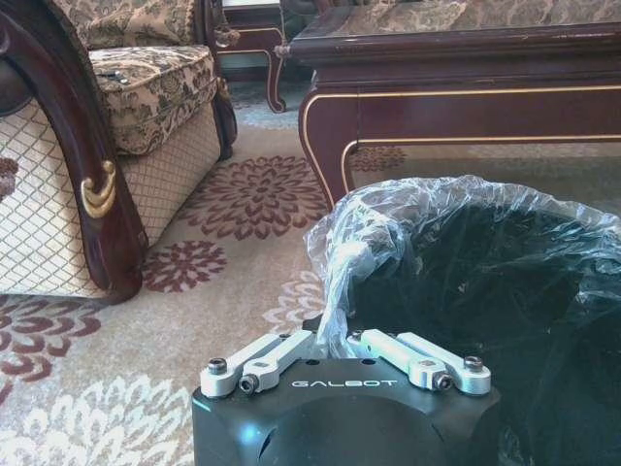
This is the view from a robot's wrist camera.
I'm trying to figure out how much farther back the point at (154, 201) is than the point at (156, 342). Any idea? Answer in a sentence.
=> Depth difference is 19.3 centimetres.
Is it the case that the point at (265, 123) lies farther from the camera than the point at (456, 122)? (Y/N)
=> Y
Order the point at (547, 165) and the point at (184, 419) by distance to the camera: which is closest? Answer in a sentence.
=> That would be the point at (184, 419).
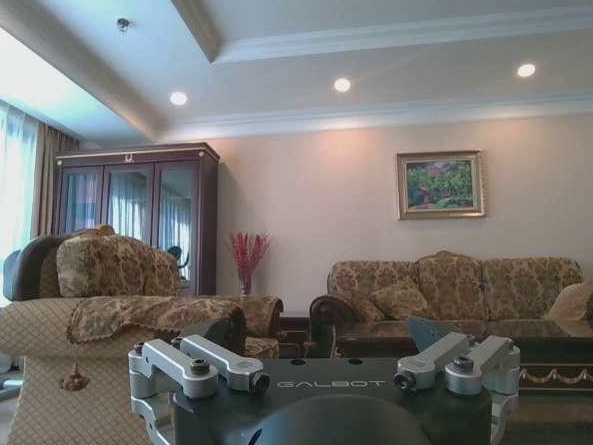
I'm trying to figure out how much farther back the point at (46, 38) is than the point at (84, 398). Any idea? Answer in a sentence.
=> Depth difference is 117.7 centimetres.
